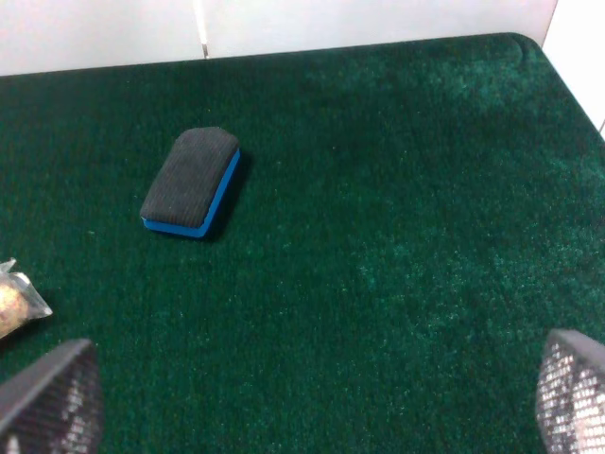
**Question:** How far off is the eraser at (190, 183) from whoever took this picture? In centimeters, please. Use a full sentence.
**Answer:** In this image, the depth of the eraser at (190, 183) is roughly 48.4 cm.

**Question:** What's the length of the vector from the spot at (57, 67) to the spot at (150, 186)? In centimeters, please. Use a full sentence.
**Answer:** The actual distance between the spot at (57, 67) and the spot at (150, 186) is close to 26.3 cm.

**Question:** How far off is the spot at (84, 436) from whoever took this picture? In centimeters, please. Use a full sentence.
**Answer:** Relative to the camera, the spot at (84, 436) sits at a depth of 11.7 cm.

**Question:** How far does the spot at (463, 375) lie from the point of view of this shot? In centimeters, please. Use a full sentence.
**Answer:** The distance between the lens and the spot at (463, 375) is 39.4 cm.

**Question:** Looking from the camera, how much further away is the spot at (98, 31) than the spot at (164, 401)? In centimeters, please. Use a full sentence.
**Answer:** The camera's distance to the spot at (98, 31) is greater than its distance to the spot at (164, 401) by 23.3 cm.

